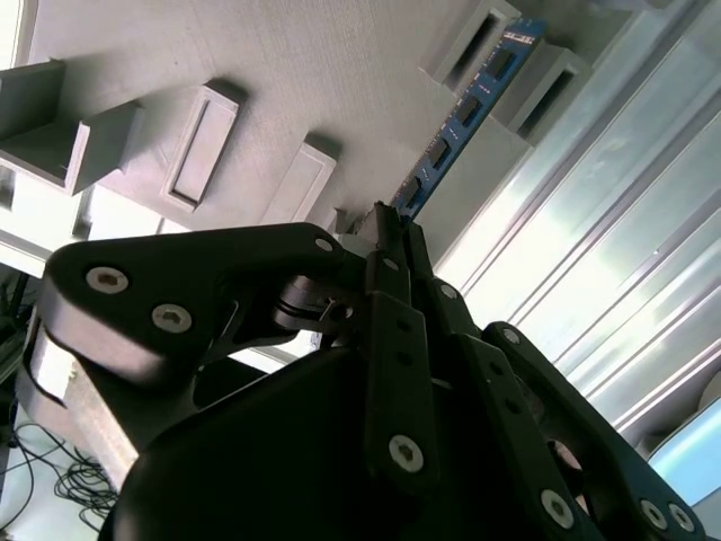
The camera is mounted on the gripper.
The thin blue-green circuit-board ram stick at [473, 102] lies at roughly 5.6 inches from the camera.
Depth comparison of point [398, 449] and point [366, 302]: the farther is point [366, 302].
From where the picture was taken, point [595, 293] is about 9.9 inches away.
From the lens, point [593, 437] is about 3.7 inches away.
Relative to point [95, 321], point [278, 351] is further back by 8.3 inches.
